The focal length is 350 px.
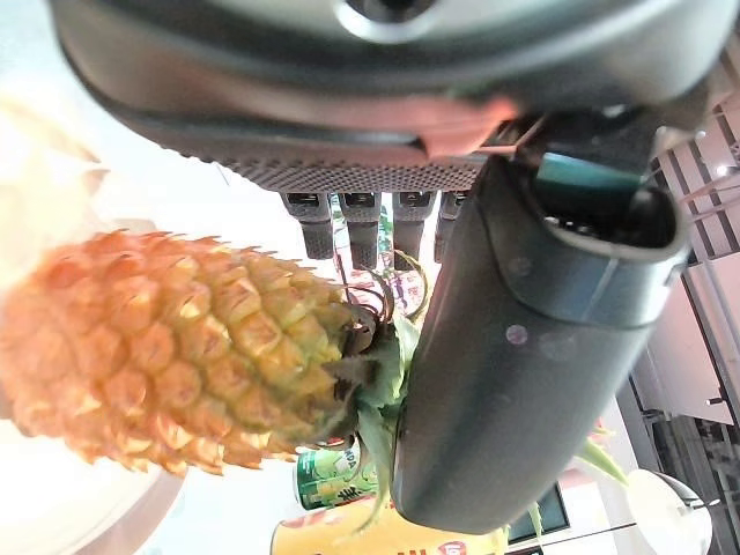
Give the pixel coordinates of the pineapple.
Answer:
(175, 348)

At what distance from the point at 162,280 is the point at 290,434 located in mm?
73

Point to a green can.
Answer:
(330, 476)

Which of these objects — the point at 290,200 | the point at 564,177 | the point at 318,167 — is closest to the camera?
the point at 564,177

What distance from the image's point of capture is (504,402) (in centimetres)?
7.2

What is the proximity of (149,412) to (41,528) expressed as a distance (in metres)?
0.06

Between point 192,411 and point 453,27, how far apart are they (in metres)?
0.12

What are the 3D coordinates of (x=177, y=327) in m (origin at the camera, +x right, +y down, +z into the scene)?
(-0.072, 0.012, 0.122)

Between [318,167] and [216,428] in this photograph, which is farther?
[216,428]

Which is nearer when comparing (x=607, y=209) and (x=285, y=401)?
(x=607, y=209)

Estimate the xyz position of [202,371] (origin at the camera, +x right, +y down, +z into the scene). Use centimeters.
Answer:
(-6.1, 2.6, 11.8)

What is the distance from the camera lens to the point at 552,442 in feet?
0.25

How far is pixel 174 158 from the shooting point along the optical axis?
1.057 feet

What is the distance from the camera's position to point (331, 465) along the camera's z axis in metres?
0.45

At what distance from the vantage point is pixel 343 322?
0.414 feet

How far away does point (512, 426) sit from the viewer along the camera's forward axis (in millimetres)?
75

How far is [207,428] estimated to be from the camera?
11.8 cm

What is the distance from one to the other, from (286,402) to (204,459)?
3.9 cm

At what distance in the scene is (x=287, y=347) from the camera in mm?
121
